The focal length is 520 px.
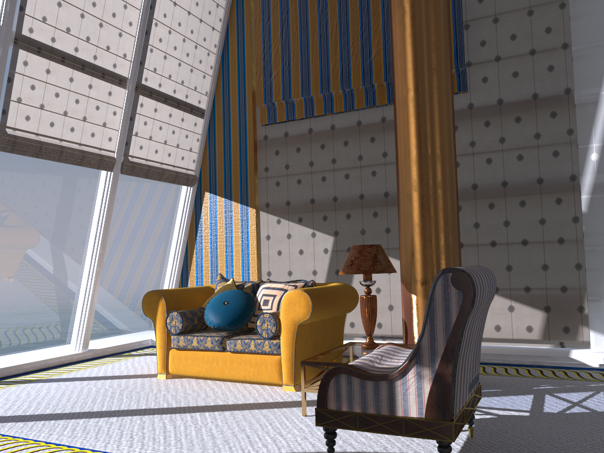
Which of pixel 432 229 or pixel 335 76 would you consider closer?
pixel 432 229

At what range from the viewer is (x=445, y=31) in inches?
169

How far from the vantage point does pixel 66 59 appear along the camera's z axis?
5.23 metres

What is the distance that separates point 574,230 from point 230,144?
436 cm

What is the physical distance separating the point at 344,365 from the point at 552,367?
3.21 metres

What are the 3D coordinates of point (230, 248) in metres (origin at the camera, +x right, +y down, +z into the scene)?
(-1.12, 0.22, 7.07)

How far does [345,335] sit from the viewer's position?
21.1ft

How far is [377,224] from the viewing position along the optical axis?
245 inches

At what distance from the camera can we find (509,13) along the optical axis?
5670 millimetres

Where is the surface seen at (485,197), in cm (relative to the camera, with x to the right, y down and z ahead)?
(187, -37, 570)

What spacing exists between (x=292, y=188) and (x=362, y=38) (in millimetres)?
2013

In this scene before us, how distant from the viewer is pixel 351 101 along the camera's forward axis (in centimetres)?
636

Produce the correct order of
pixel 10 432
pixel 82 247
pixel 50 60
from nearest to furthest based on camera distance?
pixel 10 432 → pixel 50 60 → pixel 82 247

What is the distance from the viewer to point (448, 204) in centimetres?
417

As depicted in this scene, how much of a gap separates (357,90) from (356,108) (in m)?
0.21

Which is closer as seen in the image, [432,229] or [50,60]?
[432,229]

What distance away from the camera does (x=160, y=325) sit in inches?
191

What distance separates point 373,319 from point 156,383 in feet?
6.84

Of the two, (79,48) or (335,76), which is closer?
(79,48)

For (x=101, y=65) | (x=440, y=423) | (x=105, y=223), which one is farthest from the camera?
(x=105, y=223)

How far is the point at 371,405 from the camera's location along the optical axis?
245 cm

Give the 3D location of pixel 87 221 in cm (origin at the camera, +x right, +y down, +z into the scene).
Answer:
(-1218, -57, 2825)

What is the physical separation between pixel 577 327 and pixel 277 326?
311cm
